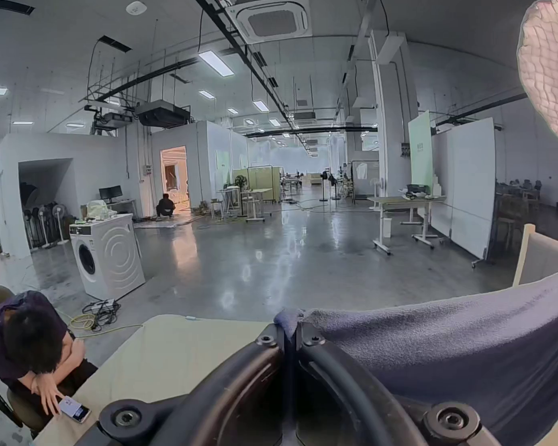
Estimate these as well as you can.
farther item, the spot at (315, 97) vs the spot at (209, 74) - The spot at (315, 97)
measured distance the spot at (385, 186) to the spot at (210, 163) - 16.5 ft
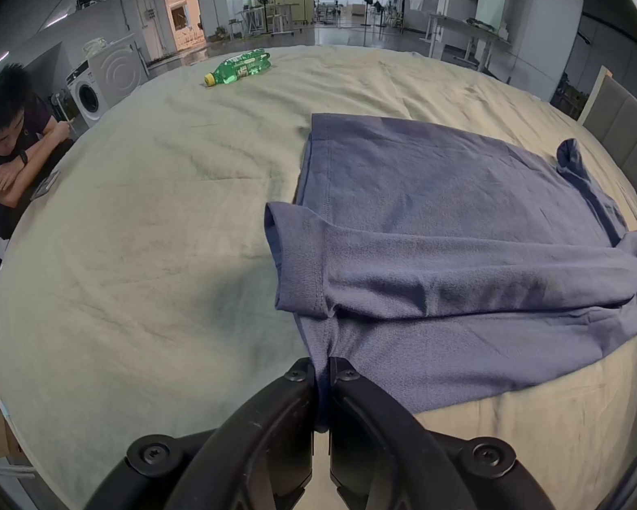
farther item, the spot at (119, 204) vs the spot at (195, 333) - The spot at (119, 204)
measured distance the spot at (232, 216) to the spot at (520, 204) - 0.9 ft
